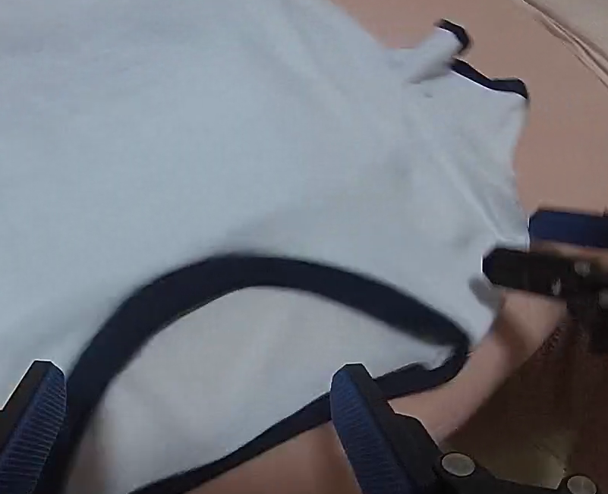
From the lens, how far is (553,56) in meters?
0.394

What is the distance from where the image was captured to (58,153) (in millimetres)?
173

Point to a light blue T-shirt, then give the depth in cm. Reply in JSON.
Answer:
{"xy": [81, 152], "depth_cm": 17.7}

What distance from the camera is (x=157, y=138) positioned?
19.1 centimetres

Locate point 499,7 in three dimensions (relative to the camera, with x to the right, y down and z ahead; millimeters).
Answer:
(220, -245, 418)

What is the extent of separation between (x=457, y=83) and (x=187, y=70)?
18.0 cm

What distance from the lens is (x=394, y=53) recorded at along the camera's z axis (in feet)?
0.916

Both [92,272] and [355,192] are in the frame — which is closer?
[92,272]

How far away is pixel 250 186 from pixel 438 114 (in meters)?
0.137

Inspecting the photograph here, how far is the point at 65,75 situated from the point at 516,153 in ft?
0.895

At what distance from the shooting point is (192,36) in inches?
9.19

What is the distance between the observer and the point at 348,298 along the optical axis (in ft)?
0.593

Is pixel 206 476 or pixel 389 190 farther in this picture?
pixel 389 190

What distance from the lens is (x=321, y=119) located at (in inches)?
8.85

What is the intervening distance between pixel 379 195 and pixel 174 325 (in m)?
0.109

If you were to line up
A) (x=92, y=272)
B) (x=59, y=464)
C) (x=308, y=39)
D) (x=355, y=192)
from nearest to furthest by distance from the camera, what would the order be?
1. (x=59, y=464)
2. (x=92, y=272)
3. (x=355, y=192)
4. (x=308, y=39)

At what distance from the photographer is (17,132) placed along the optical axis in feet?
0.567

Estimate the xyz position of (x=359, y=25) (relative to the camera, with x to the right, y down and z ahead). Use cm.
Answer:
(4.3, -14.7, 28.9)
